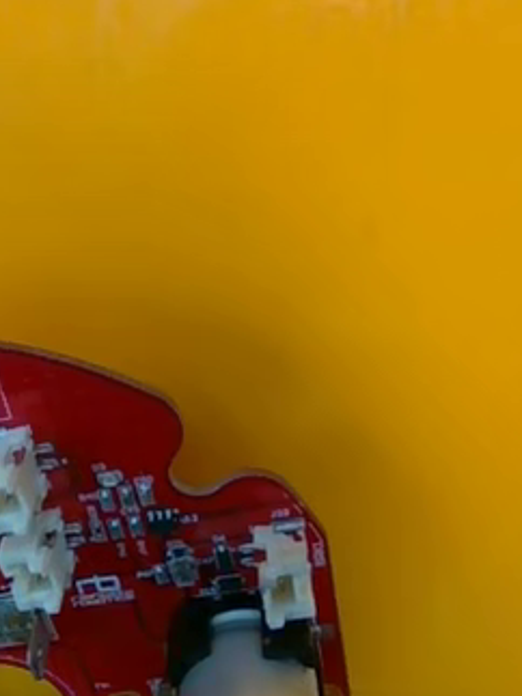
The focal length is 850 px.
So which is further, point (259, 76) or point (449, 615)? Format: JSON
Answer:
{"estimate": "point (449, 615)"}
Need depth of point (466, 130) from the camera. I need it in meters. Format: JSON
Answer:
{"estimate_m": 0.092}
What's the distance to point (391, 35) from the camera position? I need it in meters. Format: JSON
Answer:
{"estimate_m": 0.090}
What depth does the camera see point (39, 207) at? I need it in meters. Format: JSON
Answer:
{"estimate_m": 0.094}
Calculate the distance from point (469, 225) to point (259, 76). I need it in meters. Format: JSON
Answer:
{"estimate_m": 0.027}
